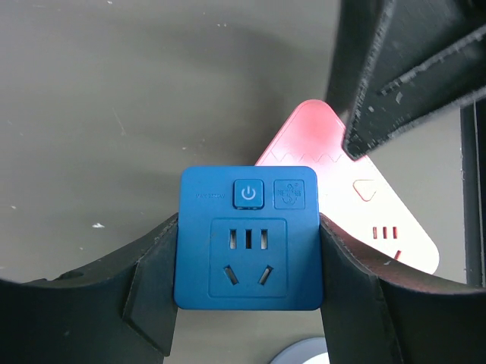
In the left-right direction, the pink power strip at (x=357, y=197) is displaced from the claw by 7 centimetres right.
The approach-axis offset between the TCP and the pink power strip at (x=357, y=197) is 3 centimetres.
